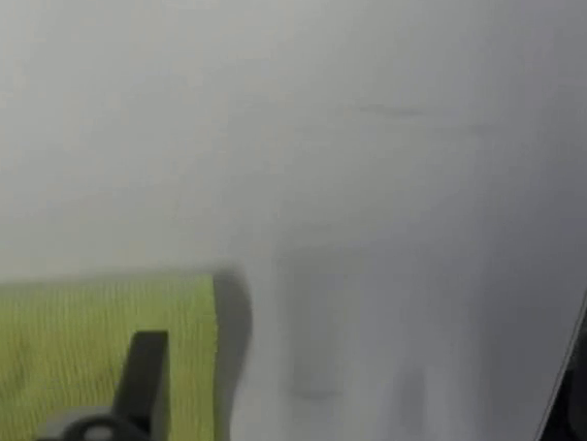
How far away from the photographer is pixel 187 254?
0.739 ft

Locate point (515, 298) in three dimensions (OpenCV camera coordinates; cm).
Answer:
(6.8, 2.4, 23.9)

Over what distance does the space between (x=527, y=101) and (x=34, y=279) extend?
15.6 cm

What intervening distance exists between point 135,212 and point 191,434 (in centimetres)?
7.1

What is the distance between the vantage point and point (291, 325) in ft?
0.764

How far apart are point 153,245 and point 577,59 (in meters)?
0.137

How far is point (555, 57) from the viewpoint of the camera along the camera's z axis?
0.760 ft

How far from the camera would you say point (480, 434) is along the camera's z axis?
24.3cm

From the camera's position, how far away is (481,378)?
24.1 centimetres

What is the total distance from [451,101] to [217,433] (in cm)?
12.4

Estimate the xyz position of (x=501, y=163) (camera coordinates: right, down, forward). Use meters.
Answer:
(0.062, -0.017, 0.234)

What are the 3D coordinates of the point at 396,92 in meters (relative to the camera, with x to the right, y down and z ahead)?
(0.030, -0.037, 0.227)

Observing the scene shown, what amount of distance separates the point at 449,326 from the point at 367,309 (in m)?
0.026

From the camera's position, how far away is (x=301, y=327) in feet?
0.765

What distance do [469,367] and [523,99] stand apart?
0.272 ft

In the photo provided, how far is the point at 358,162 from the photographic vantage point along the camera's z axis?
0.228 m

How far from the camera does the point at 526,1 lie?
22.9 cm

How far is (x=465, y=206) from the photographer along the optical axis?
234 millimetres
